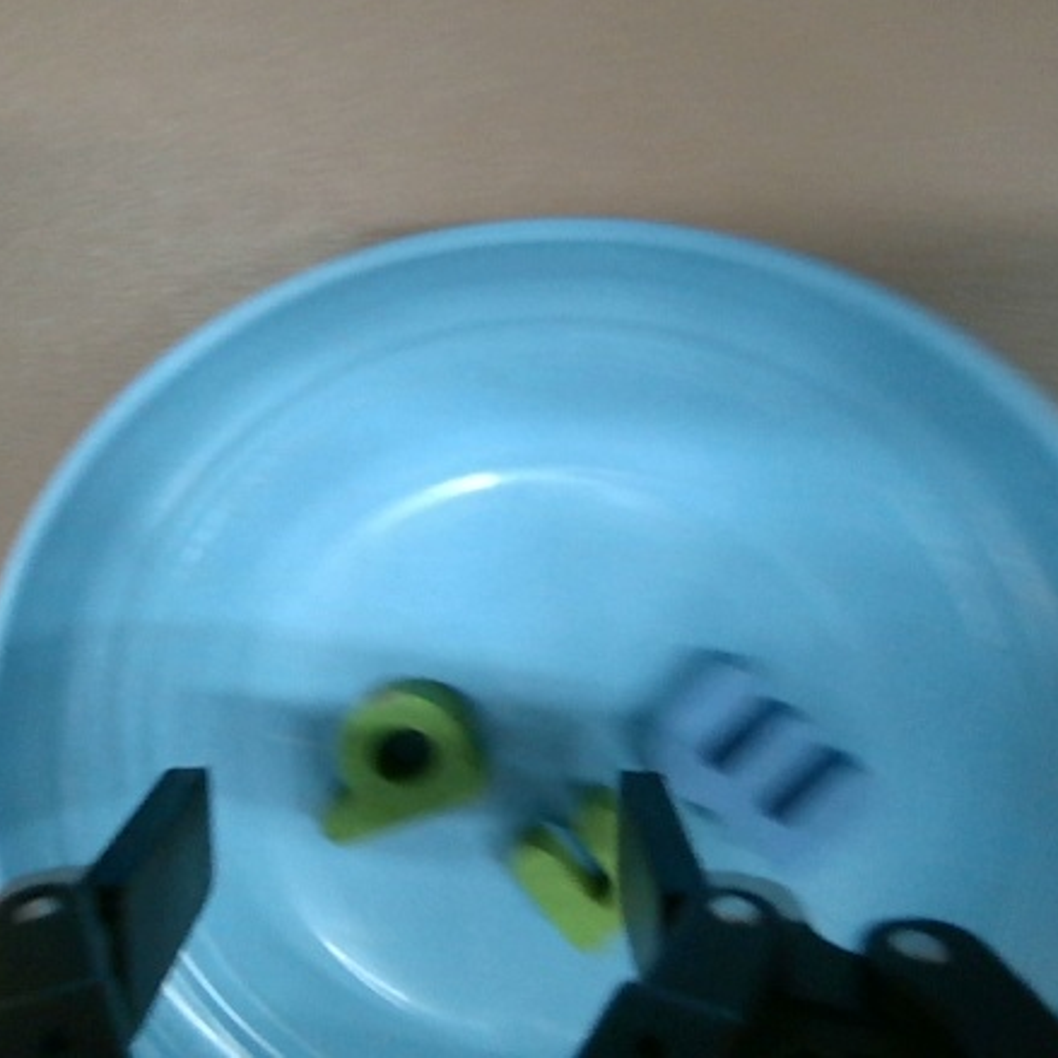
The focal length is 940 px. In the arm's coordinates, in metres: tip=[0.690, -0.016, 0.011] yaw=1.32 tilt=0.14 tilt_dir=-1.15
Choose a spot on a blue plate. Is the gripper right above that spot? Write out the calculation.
Blue plate: at (514, 461)
Spot straight below the gripper: (414, 834)
Error right in the picture ≈ 0.018 m
Error up in the picture ≈ 0.067 m
Picture right, in the arm's axes = (cos(yaw), sin(yaw)) = (cos(1.32), sin(1.32)) = (0.248, 0.969)
Picture up, in the arm's axes = (-sin(yaw), cos(yaw)) = (-0.969, 0.248)
Move = error right * picture right + error up * picture up = 0.018 * (0.248, 0.969) + 0.067 * (-0.969, 0.248) = (-0.060, 0.034) m
Goal = tip + move = (0.690, -0.016) + (-0.060, 0.034) = (0.630, 0.018) m
Distance to move = sqrt((-0.060)^2 + 0.034^2) = 0.069 m
Lined up (within 0.02 m)? 0.069 >= 0.02, so no
